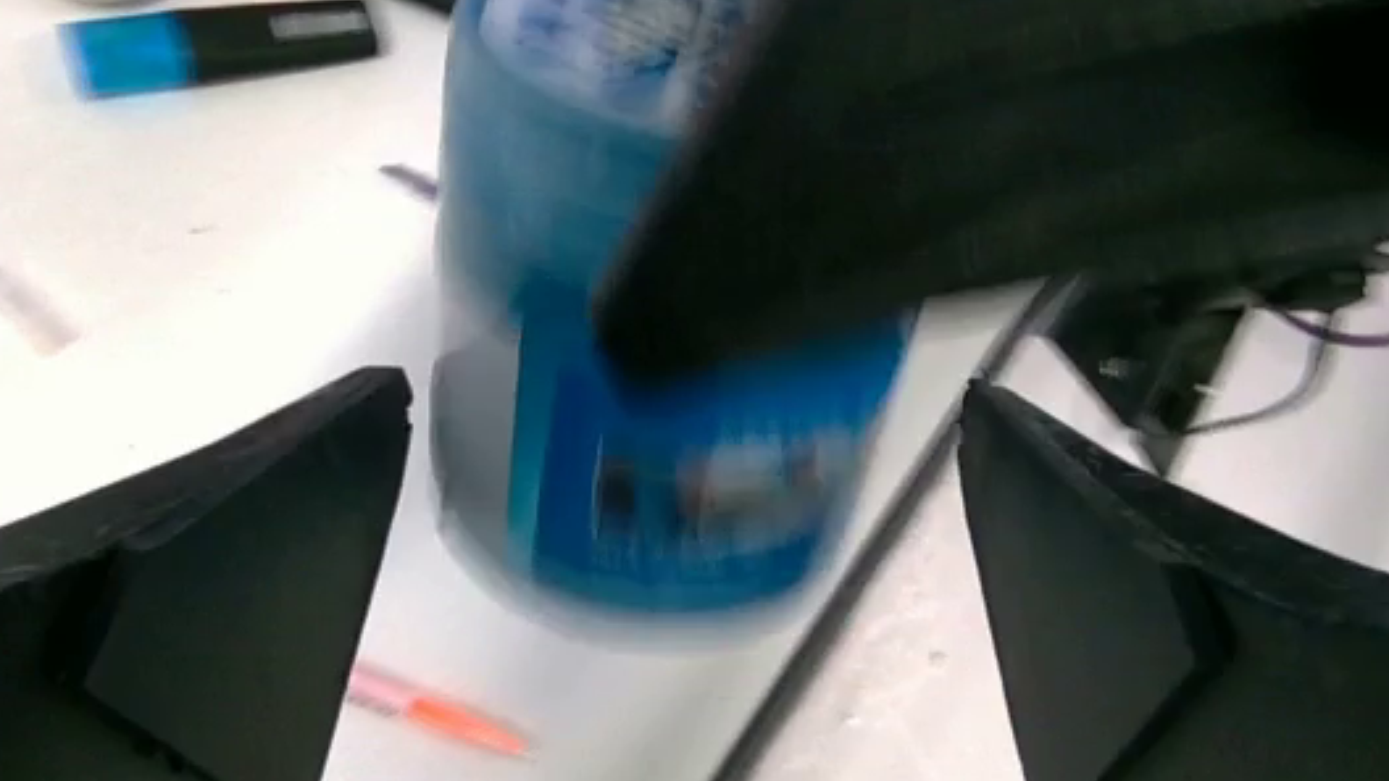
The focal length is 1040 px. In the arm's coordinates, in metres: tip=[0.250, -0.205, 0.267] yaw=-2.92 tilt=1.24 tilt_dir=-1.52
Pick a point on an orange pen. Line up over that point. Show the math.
Orange pen: at (377, 690)
Spot straight below the gripper: (676, 401)
Error right in the image ≈ 0.006 m, after correcting for the viewing angle (in raw pixels, the point is left of the landing spot)
Error up in the image ≈ -0.054 m
Image right, in the arm's axes = (cos(yaw), sin(yaw)) = (cos(-2.92), sin(-2.92)) = (-0.976, -0.220)
Image up, in the arm's axes = (-sin(yaw), cos(yaw)) = (0.220, -0.976)
Move = error right × image right + error up × image up = 0.006 × (-0.976, -0.220) + (-0.054) × (0.220, -0.976) = (-0.018, 0.051) m
New position = tip + move = (0.250, -0.205) + (-0.018, 0.051) = (0.232, -0.154) m
Distance to move = √((-0.018)² + 0.051²) = 0.054 m
Lined up already (within 0.02 m)? 0.054 ≥ 0.02, so no
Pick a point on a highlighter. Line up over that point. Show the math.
Highlighter: at (235, 40)
Spot straight below the gripper: (676, 401)
Error right in the image ≈ -0.072 m
Error up in the image ≈ 0.165 m
Image right, in the arm's axes = (cos(yaw), sin(yaw)) = (cos(-2.92), sin(-2.92)) = (-0.976, -0.220)
Image up, in the arm's axes = (-sin(yaw), cos(yaw)) = (0.220, -0.976)
Move = error right × image right + error up × image up = -0.072 × (-0.976, -0.220) + 0.165 × (0.220, -0.976) = (0.107, -0.145) m
New position = tip + move = (0.250, -0.205) + (0.107, -0.145) = (0.357, -0.350) m
Distance to move = √(0.107² + (-0.145)²) = 0.180 m
Lined up already (within 0.02 m)? 0.180 ≥ 0.02, so no
